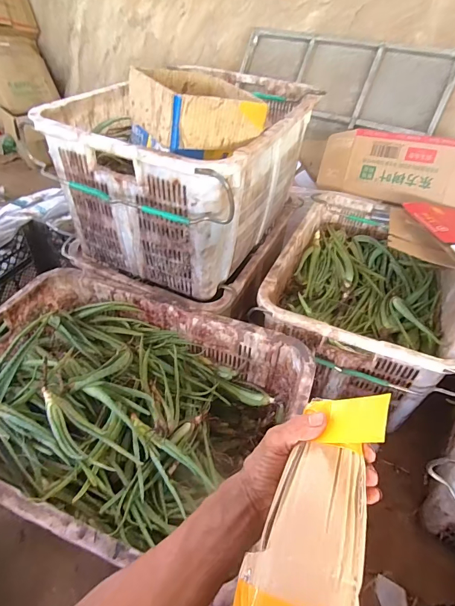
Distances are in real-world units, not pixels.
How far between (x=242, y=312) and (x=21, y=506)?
67.6 centimetres

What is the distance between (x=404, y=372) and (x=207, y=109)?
0.666 metres

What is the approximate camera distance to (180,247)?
2.455ft

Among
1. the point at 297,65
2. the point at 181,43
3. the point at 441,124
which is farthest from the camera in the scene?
the point at 181,43

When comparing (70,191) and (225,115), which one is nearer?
(225,115)

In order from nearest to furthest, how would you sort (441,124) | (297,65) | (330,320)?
(330,320), (441,124), (297,65)

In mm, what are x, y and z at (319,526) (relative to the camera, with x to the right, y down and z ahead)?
(73, 177, 284)

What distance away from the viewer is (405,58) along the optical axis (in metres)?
1.241

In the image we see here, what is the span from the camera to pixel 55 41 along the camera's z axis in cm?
203.0

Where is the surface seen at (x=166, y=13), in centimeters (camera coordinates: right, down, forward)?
(-28.3, -133.9, 166.3)

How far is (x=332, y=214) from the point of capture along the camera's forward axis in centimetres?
123.6

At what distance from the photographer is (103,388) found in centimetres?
69.9

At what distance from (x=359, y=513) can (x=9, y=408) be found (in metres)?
0.587

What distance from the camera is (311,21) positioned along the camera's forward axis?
136.2cm

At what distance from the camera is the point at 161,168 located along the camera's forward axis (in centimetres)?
62.9

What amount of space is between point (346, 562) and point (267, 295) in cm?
62.1

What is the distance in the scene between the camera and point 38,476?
22.98 inches

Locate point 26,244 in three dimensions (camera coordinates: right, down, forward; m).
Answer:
(-0.657, -0.190, 1.176)

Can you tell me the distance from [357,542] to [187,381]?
549 millimetres

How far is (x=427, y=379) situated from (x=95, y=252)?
81.7 centimetres

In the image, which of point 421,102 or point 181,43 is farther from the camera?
point 181,43

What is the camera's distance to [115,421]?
659 millimetres

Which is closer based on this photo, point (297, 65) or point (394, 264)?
point (394, 264)
